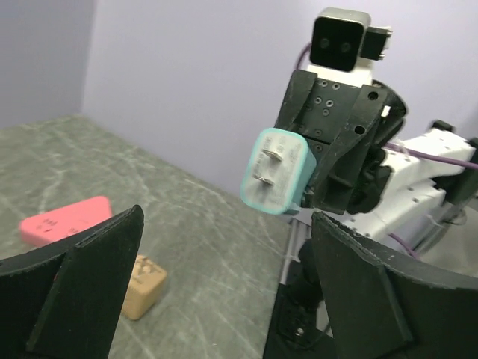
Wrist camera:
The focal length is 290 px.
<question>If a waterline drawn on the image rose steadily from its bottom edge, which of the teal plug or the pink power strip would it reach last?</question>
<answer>the teal plug</answer>
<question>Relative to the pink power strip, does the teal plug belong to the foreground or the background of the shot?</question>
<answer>the foreground</answer>
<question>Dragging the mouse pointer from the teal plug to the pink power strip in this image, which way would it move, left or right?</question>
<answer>left</answer>
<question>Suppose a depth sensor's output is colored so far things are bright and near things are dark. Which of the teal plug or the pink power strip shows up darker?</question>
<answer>the teal plug</answer>
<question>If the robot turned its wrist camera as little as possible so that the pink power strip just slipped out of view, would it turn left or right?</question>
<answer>right</answer>
